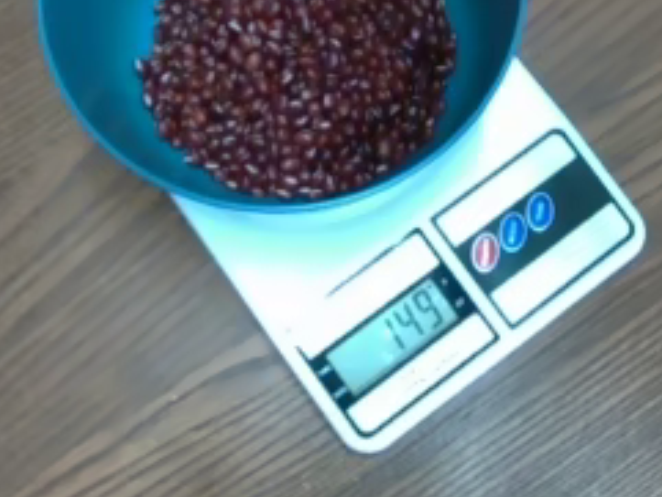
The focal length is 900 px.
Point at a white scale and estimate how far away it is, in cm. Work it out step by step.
Location: (399, 286)
Endpoints: (266, 334), (568, 119)
Size in the image = √((568 - 266)² + (334 - 119)²) = 371 px
Actual size ≈ 15.3 cm
Distance from the camera = focal length · actual size / size in the image = 900 · 15.3 / 371 = 37.1 cm
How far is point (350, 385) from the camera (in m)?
0.351
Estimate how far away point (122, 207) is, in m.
0.386
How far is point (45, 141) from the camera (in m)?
0.394
